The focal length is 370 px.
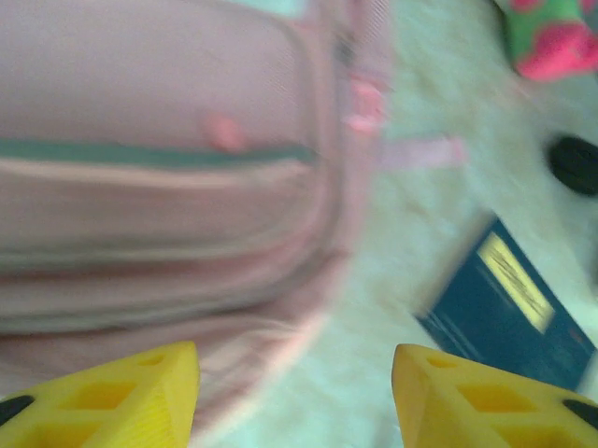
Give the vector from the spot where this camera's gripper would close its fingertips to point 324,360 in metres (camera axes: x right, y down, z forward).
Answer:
(0.018, 0.058, 0.156)

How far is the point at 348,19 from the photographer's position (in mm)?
274

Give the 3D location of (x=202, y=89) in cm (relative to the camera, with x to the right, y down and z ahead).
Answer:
(-4.8, -7.1, 19.1)

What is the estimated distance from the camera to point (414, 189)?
0.315m

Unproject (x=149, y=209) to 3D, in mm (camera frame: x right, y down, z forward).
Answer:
(-65, -7, 164)

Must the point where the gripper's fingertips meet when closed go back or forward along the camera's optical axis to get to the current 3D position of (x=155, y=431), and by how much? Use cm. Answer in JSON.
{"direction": "back", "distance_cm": 2.6}

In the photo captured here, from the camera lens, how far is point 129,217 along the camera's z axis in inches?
6.29

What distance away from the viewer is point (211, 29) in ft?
0.658

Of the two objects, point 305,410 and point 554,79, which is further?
point 554,79

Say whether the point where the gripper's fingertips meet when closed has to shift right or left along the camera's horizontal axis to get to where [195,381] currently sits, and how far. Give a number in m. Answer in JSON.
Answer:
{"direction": "left", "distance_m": 0.027}

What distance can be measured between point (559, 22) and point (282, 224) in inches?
14.73

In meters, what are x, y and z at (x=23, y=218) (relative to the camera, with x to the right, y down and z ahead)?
(-0.107, -0.002, 0.143)

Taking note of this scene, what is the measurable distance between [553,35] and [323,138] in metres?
0.308

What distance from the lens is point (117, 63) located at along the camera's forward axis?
0.575ft

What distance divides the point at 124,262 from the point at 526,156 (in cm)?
40.9

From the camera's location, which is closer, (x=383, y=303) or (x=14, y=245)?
(x=14, y=245)

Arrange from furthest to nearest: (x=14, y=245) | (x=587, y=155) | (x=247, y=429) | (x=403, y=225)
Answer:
(x=587, y=155), (x=403, y=225), (x=247, y=429), (x=14, y=245)

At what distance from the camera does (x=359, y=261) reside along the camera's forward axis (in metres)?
0.277

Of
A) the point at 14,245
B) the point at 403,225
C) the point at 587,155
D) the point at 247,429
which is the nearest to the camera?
the point at 14,245

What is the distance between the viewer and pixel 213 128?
0.615 ft

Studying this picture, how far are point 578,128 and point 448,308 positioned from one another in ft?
1.077

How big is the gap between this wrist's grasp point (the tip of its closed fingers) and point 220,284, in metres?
0.095

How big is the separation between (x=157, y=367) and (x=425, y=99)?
0.342m

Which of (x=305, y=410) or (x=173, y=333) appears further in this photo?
(x=305, y=410)

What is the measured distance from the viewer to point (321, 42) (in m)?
0.248

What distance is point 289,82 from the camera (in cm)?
21.5

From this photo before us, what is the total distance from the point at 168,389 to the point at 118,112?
0.140 meters
